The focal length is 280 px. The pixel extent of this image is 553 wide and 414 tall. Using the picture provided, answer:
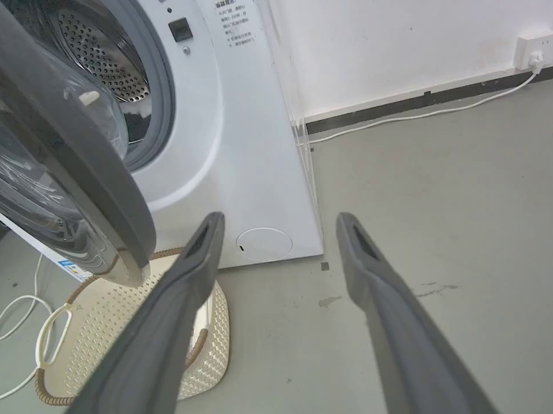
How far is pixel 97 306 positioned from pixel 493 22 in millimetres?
1223

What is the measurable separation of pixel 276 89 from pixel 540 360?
543 mm

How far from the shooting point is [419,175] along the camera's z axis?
28.60 inches

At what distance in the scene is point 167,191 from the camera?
0.496 m

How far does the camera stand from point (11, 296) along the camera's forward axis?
32.57 inches

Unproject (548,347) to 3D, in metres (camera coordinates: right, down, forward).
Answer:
(0.409, 0.212, 0.410)

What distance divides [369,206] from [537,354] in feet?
1.317

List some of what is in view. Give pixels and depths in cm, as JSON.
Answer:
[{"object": "washing machine", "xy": [246, 144], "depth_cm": 40.9}]

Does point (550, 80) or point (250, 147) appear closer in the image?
point (250, 147)

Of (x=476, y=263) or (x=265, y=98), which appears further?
(x=476, y=263)

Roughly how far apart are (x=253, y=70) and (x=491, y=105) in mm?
855

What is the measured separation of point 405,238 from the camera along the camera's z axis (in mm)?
610

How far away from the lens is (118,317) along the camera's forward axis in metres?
0.600

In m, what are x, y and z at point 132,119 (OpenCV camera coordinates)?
(-0.293, -0.178, 0.563)

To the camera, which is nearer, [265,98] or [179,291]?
[179,291]

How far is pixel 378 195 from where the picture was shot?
0.721 meters

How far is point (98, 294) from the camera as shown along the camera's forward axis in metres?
0.561

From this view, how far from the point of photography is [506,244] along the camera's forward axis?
53.7 cm
